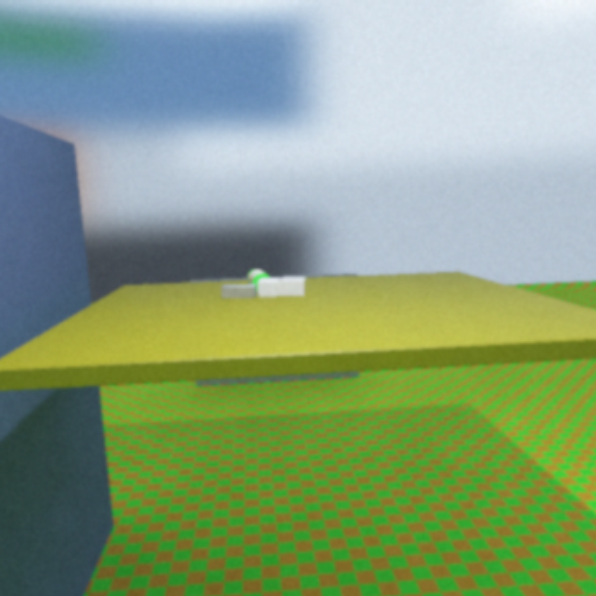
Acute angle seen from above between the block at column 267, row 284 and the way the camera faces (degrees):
85
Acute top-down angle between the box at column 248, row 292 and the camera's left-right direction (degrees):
4
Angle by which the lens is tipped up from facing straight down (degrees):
81
